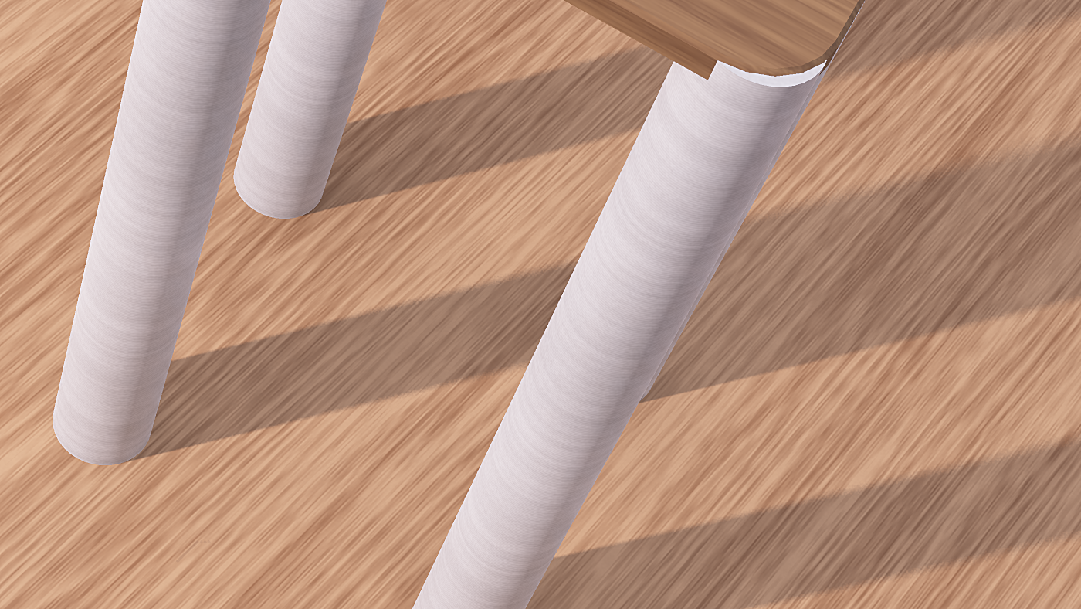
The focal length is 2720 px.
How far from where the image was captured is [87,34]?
2.561 feet

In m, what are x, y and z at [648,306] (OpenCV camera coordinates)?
(0.022, 0.000, 0.561)

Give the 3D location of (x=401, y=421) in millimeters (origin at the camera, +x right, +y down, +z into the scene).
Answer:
(-38, 32, 736)

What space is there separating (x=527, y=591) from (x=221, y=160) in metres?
0.138

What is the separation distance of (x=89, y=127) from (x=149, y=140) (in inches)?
6.88

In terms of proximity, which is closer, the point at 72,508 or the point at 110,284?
the point at 110,284

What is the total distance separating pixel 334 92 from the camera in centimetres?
71.7

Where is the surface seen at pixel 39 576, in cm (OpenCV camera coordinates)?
(-12.6, 6.8, 68.3)

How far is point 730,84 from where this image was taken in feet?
1.650

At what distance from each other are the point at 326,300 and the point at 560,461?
157mm

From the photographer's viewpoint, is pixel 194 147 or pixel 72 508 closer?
pixel 194 147

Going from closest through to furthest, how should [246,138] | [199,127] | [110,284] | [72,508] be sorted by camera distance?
[199,127], [110,284], [72,508], [246,138]

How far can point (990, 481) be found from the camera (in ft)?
2.546

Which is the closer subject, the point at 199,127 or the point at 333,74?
the point at 199,127

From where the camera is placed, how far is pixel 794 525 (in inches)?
29.54

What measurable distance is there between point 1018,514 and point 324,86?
23.3 cm

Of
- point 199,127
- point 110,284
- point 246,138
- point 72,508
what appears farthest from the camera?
point 246,138

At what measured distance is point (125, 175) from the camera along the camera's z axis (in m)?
0.608

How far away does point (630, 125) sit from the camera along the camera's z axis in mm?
814

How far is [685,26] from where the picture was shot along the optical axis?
0.502 m

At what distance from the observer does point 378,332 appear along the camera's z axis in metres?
0.750

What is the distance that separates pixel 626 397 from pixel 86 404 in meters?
0.161

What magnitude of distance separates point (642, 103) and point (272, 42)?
145 mm
